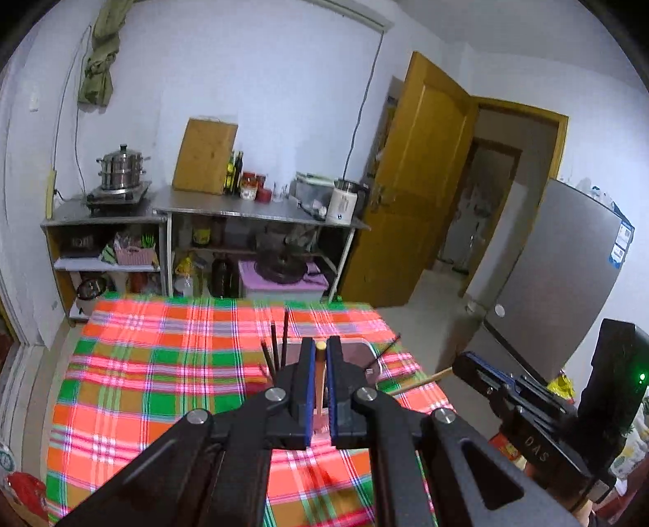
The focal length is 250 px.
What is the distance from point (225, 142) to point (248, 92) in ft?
1.16

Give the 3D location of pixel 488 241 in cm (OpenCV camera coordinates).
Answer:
(193.7, -28.3, 255.2)

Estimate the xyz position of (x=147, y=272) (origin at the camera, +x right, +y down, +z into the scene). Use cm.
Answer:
(-99.0, 3.5, 117.3)

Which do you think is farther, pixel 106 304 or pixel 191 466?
pixel 106 304

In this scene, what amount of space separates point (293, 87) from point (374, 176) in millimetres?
797

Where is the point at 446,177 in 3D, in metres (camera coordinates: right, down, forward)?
(0.927, -0.667, 1.697)

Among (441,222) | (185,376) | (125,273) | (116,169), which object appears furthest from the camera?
(441,222)

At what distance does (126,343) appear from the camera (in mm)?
357

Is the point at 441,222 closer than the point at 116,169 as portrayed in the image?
No

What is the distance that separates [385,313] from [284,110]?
5.606 feet

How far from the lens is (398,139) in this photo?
4.545ft

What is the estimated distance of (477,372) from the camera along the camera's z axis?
14.6 cm

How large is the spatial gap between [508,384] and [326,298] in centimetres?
153.9

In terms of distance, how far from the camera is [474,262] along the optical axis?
2.73m

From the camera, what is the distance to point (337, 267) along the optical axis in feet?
5.28

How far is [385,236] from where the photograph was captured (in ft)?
5.61

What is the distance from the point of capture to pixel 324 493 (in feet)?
0.80

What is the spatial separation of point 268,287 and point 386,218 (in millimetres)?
884

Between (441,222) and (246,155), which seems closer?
(246,155)

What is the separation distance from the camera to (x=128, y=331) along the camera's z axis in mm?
387

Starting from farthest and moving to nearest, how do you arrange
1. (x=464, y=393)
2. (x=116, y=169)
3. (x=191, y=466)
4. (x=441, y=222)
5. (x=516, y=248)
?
1. (x=516, y=248)
2. (x=441, y=222)
3. (x=464, y=393)
4. (x=116, y=169)
5. (x=191, y=466)

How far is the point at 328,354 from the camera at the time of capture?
10.8cm

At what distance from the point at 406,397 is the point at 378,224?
51.79 inches
